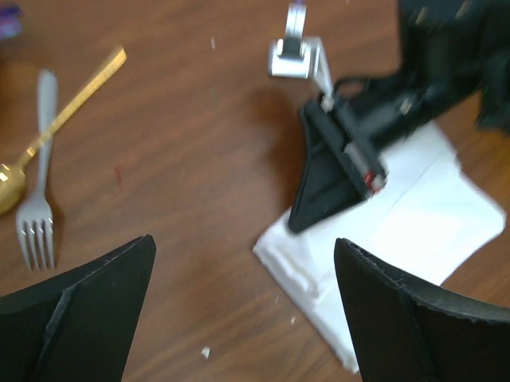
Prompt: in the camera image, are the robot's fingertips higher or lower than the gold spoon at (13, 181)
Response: The robot's fingertips are lower in the camera image.

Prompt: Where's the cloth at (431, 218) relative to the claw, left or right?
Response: Right, I think.

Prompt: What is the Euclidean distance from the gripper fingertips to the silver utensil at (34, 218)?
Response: It measures 0.225 m.

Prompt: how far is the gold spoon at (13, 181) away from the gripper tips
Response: I'd put it at 0.245 m.

